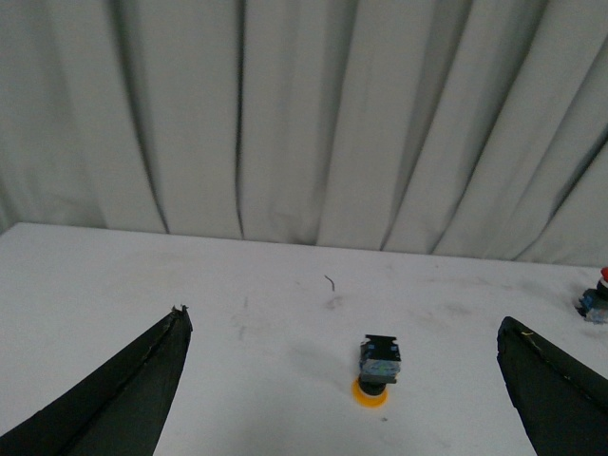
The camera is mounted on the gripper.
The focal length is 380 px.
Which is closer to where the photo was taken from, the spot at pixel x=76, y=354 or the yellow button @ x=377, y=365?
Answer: yellow button @ x=377, y=365
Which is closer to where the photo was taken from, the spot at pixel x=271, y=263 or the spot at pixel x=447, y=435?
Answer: spot at pixel x=447, y=435
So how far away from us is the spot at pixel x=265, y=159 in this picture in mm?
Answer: 515
